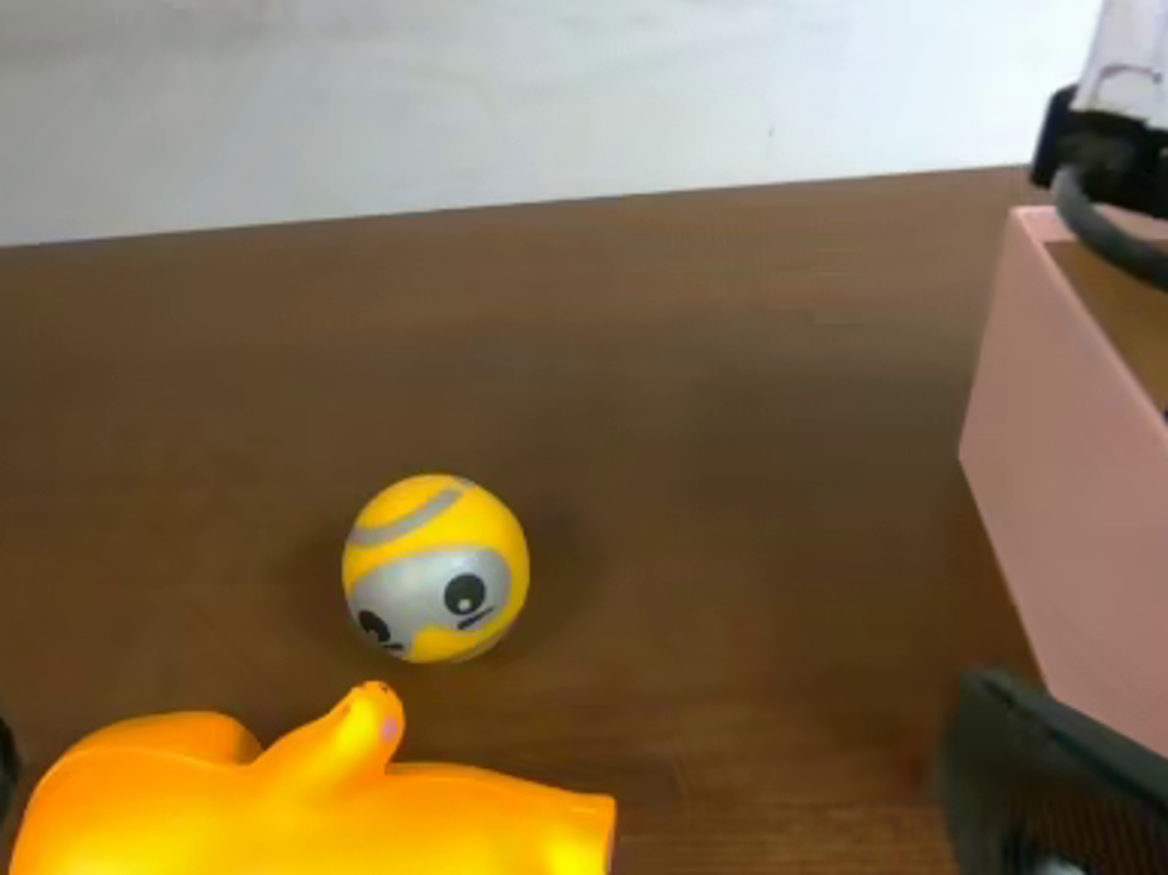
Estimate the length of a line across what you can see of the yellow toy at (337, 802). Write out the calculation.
Actual size ≈ 13.2 cm
Edges: (31, 802), (612, 802)
Apparent size = 612 - 31 = 581 px
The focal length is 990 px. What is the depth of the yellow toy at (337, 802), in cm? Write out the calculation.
Distance = focal length × actual size / apparent size = 990 × 13.2 / 581 = 22.5 cm
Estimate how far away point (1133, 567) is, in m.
0.227
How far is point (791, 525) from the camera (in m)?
0.355
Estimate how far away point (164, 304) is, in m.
0.554
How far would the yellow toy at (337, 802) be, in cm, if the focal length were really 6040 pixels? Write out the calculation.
Distance = focal length × actual size / apparent size = 6040 × 13.2 / 581 = 137.2 cm
